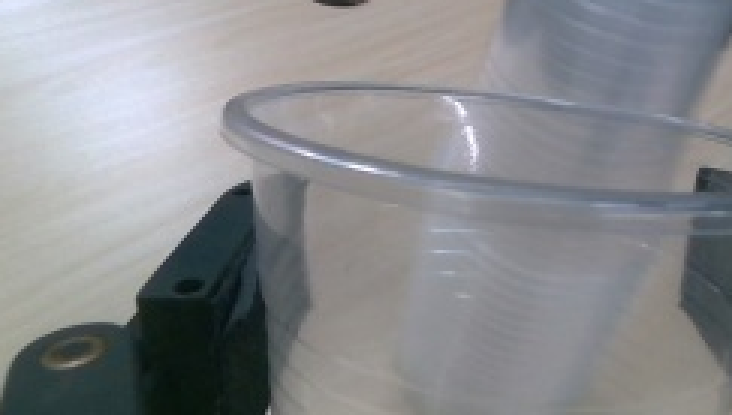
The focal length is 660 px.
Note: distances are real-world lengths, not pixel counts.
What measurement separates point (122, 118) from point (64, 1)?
5.20 inches

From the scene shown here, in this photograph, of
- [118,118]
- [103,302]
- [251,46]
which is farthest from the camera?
[251,46]

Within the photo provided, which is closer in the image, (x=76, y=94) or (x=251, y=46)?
(x=76, y=94)

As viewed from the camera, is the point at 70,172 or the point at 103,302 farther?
the point at 70,172

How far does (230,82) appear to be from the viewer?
37.4cm

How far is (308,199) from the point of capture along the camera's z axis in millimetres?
63

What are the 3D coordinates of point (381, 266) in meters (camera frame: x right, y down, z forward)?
(0.002, 0.005, 0.061)

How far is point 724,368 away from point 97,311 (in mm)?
236

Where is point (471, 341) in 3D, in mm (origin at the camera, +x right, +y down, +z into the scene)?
(10, 12, 60)

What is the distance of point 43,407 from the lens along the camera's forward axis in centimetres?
6.2

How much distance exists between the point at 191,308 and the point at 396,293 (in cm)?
2.3

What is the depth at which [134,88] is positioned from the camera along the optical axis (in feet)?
1.18

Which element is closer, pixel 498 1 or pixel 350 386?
pixel 350 386

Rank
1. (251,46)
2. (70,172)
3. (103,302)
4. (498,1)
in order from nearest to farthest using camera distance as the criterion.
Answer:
(103,302), (70,172), (251,46), (498,1)

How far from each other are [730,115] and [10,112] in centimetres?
42.2

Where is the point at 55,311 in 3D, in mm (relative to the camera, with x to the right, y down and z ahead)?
(-113, 38, 255)

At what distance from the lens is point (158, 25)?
411 millimetres

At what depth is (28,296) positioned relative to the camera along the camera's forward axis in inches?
10.17

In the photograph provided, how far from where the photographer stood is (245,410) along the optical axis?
8.0 centimetres

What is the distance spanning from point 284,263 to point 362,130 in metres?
0.04

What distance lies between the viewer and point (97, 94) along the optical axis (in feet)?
1.16

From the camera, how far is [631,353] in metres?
0.06
